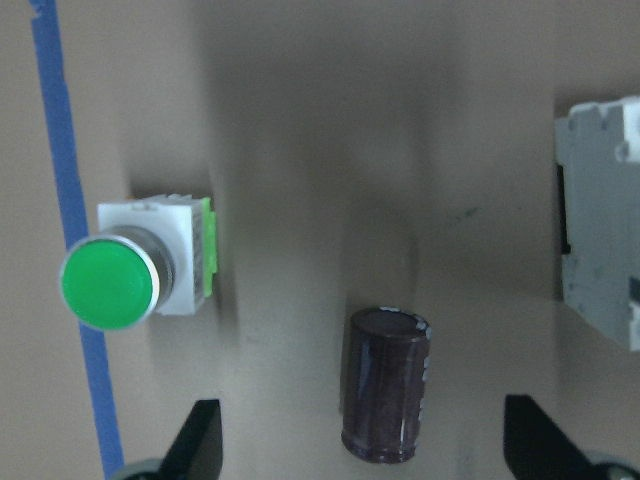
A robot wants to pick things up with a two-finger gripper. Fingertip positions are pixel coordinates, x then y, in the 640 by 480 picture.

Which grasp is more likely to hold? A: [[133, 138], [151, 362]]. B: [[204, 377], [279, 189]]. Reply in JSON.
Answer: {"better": "A", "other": "misses"}

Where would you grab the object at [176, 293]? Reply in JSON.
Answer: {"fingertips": [[88, 170], [211, 337]]}

